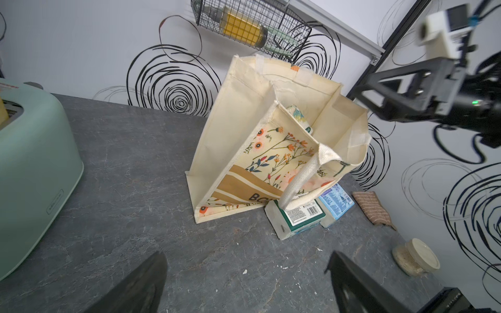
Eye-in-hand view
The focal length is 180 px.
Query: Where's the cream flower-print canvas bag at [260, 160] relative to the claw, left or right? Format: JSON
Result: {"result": "right"}
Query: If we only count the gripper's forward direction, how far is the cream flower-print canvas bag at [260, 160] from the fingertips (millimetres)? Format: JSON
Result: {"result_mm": 218}
